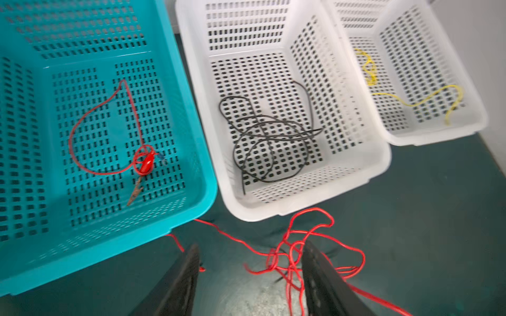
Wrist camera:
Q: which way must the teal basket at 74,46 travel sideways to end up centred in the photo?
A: right
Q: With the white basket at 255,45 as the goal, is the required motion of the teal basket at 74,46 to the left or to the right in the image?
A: right
